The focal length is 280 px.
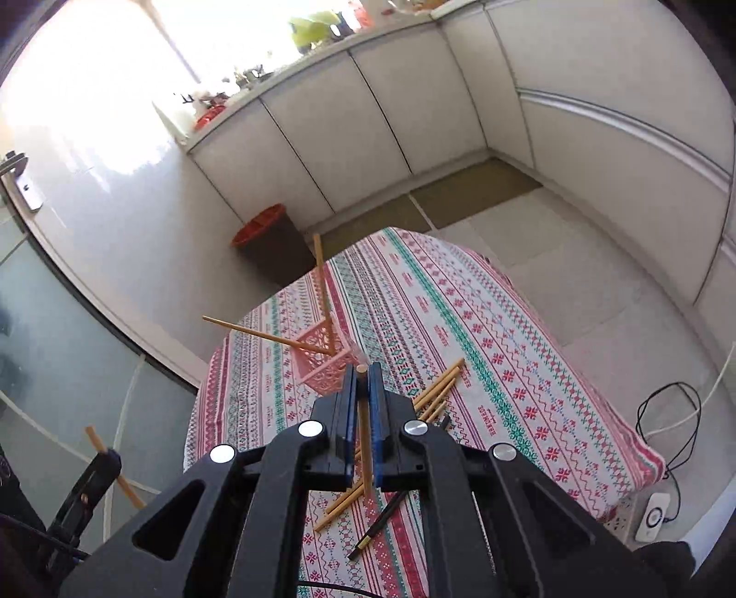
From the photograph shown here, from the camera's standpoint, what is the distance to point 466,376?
0.332 metres

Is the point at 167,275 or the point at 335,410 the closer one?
the point at 335,410

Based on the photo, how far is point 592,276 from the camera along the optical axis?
56.8 cm

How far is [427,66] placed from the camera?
32.32 inches

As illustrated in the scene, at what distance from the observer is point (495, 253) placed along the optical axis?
785 mm

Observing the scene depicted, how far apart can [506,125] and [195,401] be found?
1.294 meters

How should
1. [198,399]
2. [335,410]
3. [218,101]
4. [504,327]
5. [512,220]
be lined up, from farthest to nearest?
[218,101], [512,220], [198,399], [504,327], [335,410]

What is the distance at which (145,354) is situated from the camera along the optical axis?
1.439ft

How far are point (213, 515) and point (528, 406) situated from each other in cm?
32.2

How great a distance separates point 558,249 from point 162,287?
3.720 ft

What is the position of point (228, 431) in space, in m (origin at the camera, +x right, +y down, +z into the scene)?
(-0.251, 0.238, 0.451)

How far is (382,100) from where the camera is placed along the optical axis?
0.926 metres

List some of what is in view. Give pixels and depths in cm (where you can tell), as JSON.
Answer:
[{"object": "power strip", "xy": [653, 520]}, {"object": "pink basket", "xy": [318, 364]}, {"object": "dark chopstick", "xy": [380, 525], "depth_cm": 25.0}]

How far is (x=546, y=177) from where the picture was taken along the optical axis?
0.811 meters

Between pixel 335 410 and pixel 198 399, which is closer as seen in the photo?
pixel 335 410

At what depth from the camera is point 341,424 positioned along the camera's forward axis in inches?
3.22

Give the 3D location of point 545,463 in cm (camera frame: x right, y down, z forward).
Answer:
(19.0, 16.6, 21.6)

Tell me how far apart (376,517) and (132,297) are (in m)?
0.699
